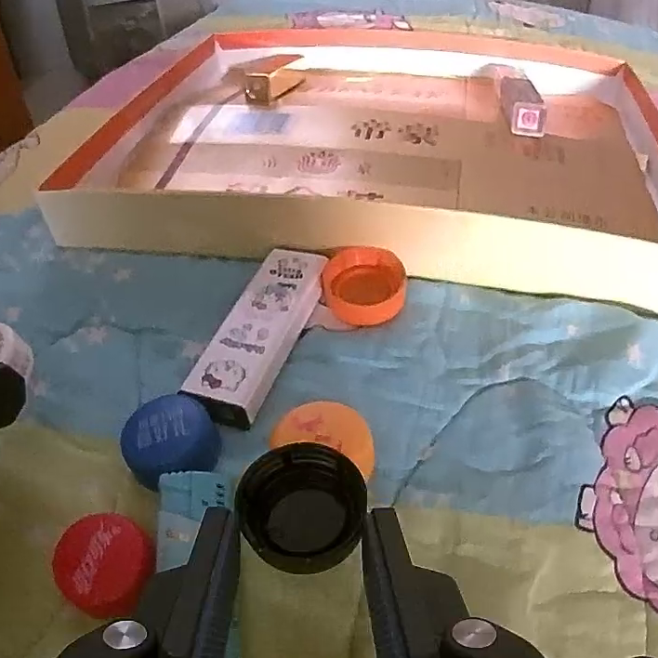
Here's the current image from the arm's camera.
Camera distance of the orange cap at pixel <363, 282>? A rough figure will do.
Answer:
21 cm.
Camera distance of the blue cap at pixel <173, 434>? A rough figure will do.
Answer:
17 cm.
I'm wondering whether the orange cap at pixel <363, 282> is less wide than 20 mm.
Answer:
No.
